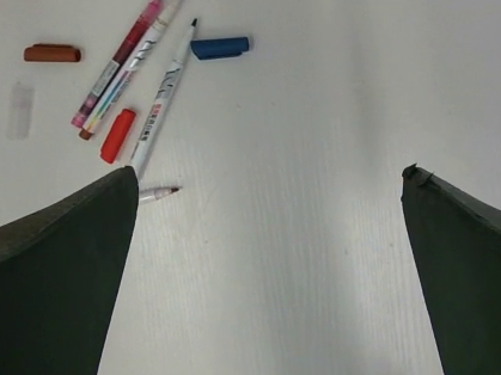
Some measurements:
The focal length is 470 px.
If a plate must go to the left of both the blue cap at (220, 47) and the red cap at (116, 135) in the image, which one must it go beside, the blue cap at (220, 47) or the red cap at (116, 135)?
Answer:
the red cap
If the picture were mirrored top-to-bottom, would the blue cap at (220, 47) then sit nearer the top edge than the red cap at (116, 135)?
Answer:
no
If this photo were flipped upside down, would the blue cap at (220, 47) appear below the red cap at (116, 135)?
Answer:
yes
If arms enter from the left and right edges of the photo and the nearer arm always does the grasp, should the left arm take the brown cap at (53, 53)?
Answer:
yes
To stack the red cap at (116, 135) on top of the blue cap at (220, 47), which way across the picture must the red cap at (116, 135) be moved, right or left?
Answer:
right
